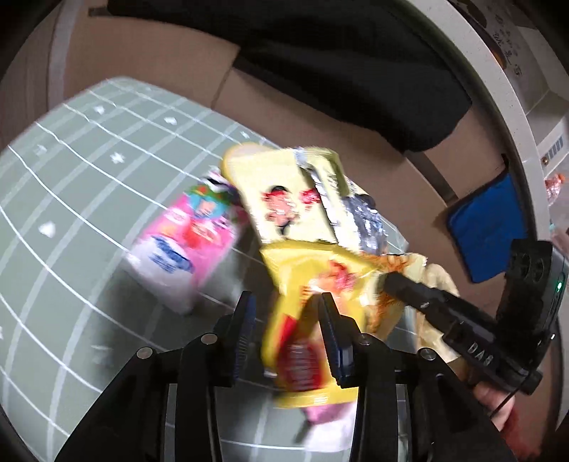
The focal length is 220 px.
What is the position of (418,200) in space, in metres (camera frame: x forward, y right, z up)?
(0.338, 0.238, 0.072)

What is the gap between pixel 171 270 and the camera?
0.12m

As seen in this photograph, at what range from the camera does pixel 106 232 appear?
123mm

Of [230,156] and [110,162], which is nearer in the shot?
[110,162]

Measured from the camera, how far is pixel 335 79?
21.1cm

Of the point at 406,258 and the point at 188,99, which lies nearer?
the point at 406,258

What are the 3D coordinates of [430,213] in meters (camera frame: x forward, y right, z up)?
(0.349, 0.276, 0.051)

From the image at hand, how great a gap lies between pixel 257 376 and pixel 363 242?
0.424 ft

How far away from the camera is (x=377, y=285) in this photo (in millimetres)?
155

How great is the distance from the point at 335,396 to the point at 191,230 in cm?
14.4

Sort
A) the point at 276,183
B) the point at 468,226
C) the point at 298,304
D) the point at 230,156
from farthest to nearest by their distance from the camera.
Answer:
the point at 468,226, the point at 230,156, the point at 276,183, the point at 298,304

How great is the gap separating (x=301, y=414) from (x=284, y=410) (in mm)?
16

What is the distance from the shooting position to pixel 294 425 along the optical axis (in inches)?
4.84

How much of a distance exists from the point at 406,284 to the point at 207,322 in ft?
0.48

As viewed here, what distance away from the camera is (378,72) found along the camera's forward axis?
19.3 centimetres

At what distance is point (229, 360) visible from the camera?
0.216 feet

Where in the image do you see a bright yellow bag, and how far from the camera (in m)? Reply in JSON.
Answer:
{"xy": [302, 284], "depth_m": 0.116}

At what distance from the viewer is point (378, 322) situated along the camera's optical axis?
160 millimetres
